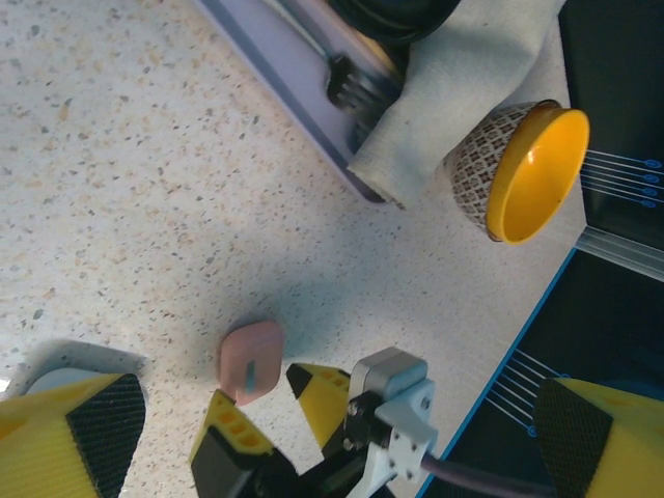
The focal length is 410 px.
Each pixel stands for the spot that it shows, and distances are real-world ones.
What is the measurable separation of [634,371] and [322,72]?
2.433 ft

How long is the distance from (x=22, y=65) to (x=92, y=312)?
0.374ft

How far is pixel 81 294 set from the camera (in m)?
0.20

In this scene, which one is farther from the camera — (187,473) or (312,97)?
(187,473)

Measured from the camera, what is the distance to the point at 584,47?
0.40m

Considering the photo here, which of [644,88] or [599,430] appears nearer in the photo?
[599,430]

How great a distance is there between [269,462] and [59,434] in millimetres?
159

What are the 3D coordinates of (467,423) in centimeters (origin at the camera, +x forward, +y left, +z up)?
(76.8, -25.9, -33.6)

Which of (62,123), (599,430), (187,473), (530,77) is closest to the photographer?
(599,430)

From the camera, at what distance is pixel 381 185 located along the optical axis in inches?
9.35

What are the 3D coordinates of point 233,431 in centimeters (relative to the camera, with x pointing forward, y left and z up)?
(22.7, 5.5, -10.3)

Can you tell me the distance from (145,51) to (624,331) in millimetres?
821

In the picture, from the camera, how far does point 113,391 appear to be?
0.08 metres

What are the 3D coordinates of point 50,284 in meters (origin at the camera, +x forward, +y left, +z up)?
(0.184, 0.130, -0.017)

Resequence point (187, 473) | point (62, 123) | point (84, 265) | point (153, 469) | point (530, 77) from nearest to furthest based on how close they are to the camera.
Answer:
point (62, 123) → point (84, 265) → point (153, 469) → point (187, 473) → point (530, 77)

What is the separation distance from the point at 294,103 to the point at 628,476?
207mm

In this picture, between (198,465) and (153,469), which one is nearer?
(198,465)

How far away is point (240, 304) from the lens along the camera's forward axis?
265mm

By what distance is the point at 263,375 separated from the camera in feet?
0.91

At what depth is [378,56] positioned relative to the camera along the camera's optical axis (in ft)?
0.79

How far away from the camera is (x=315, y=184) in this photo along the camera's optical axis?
26.5 centimetres

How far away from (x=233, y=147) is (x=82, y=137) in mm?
72

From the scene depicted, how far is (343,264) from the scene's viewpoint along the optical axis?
31.8cm
